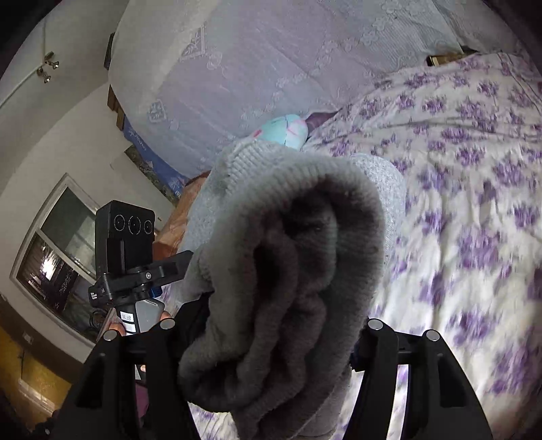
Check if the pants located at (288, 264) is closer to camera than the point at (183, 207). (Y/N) Y
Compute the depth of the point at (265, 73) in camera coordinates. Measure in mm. 554 millimeters
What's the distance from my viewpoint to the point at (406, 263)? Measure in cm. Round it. 23 centimeters
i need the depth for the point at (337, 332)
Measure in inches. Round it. 3 inches
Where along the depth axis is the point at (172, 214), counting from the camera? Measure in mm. 1001 millimeters
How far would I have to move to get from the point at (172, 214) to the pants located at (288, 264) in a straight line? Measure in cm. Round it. 107 centimeters
